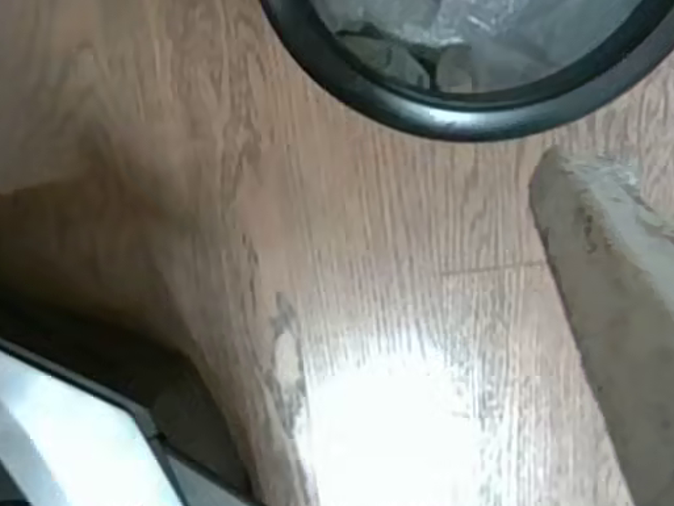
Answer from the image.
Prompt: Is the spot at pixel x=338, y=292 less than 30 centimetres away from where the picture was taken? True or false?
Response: false

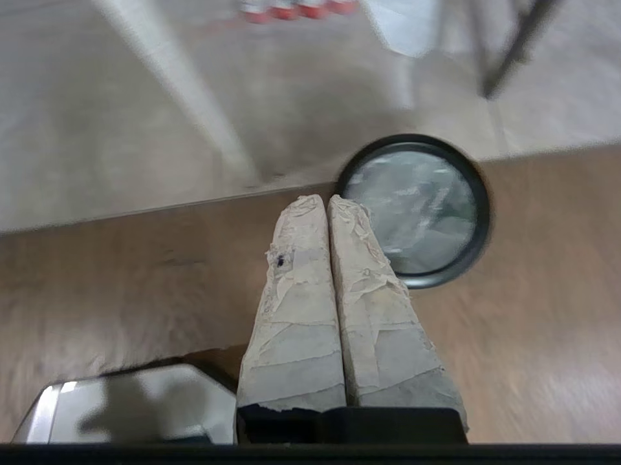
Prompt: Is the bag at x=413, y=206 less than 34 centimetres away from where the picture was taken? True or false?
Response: false

